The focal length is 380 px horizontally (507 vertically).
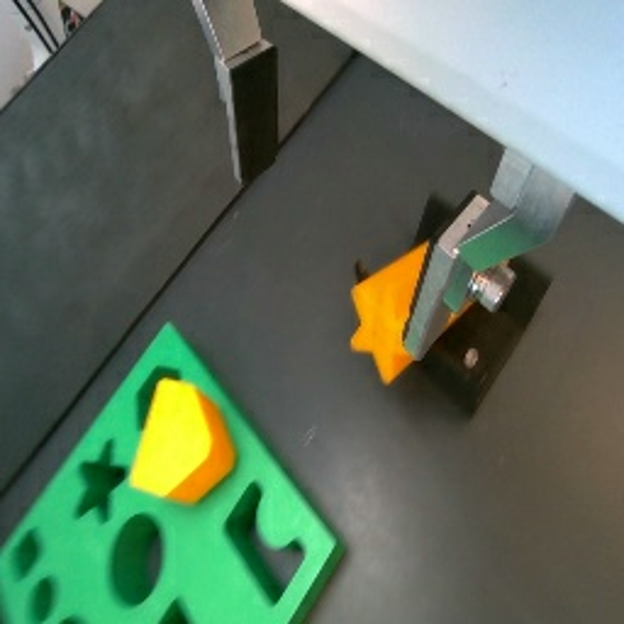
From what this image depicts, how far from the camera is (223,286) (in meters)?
0.443

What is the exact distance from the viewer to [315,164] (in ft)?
1.533

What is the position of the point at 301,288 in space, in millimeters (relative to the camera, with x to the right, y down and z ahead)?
(-4, -21, 414)

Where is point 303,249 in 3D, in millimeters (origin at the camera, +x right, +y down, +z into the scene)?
(-1, -55, 430)

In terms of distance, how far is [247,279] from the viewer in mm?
438

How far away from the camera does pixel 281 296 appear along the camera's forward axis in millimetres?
418

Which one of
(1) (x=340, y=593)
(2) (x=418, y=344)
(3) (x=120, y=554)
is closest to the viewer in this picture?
(2) (x=418, y=344)

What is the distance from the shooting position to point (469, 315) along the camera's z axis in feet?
1.141

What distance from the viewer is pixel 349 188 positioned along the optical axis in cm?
44.1

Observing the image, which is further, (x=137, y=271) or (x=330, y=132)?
(x=330, y=132)

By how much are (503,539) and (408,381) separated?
0.387 feet

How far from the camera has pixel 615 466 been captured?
28.6 centimetres

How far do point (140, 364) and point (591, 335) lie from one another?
0.410m

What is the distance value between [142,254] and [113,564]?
0.817ft

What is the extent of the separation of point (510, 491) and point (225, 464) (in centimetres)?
22.5

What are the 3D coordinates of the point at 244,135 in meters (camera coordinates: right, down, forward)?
(-0.022, -0.051, 0.143)

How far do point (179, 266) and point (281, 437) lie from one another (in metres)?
0.211

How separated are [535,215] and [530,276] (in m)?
0.267

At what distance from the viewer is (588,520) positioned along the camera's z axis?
0.916ft

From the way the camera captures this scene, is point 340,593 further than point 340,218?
No

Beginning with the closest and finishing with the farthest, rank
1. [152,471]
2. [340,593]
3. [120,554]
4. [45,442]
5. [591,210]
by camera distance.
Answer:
[152,471] → [340,593] → [120,554] → [591,210] → [45,442]

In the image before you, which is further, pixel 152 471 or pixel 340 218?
pixel 340 218

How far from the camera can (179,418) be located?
0.940 ft
